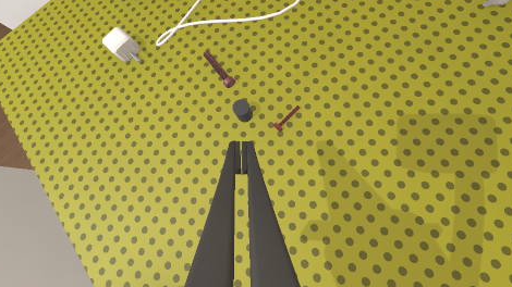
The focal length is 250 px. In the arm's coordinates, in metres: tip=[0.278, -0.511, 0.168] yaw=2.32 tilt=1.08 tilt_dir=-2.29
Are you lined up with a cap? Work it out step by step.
Cap: at (242, 110)
Going straight down, the gripper lands at: (267, 172)
Offset right in the image ≈ -0.020 m
Offset up in the image ≈ 0.057 m
Image right, in the arm's axes = (cos(yaw), sin(yaw)) = (cos(2.32), sin(2.32)) = (-0.681, 0.732)
Image up, in the arm's axes = (-sin(yaw), cos(yaw)) = (-0.732, -0.681)
Move = offset right × image right + offset up × image up = -0.020 × (-0.681, 0.732) + 0.057 × (-0.732, -0.681) = (-0.028, -0.053) m
New position = tip + move = (0.278, -0.511) + (-0.028, -0.053) = (0.250, -0.564) m
Length of the move = √((-0.028)² + (-0.053)²) = 0.060 m
Lined up (within 0.02 m)? 0.060 ≥ 0.02, so no
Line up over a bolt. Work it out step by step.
Bolt: at (285, 118)
Going straight down, the gripper lands at: (267, 172)
Offset right in the image ≈ 0.021 m
Offset up in the image ≈ 0.050 m
Image right, in the arm's axes = (cos(yaw), sin(yaw)) = (cos(2.32), sin(2.32)) = (-0.681, 0.732)
Image up, in the arm's axes = (-sin(yaw), cos(yaw)) = (-0.732, -0.681)
Move = offset right × image right + offset up × image up = 0.021 × (-0.681, 0.732) + 0.050 × (-0.732, -0.681) = (-0.051, -0.019) m
New position = tip + move = (0.278, -0.511) + (-0.051, -0.019) = (0.227, -0.530) m
Length of the move = √((-0.051)² + (-0.019)²) = 0.054 m
Lined up before moving (within 0.02 m)? 0.054 ≥ 0.02, so no
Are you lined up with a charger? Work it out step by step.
Charger: at (122, 44)
Going straight down, the gripper lands at: (267, 172)
Offset right in the image ≈ -0.160 m
Offset up in the image ≈ 0.148 m
Image right, in the arm's axes = (cos(yaw), sin(yaw)) = (cos(2.32), sin(2.32)) = (-0.681, 0.732)
Image up, in the arm's axes = (-sin(yaw), cos(yaw)) = (-0.732, -0.681)
Move = offset right × image right + offset up × image up = -0.160 × (-0.681, 0.732) + 0.148 × (-0.732, -0.681) = (0.001, -0.218) m
New position = tip + move = (0.278, -0.511) + (0.001, -0.218) = (0.279, -0.729) m
Length of the move = √(0.001² + (-0.218)²) = 0.218 m
Lined up (within 0.02 m)? 0.218 ≥ 0.02, so no
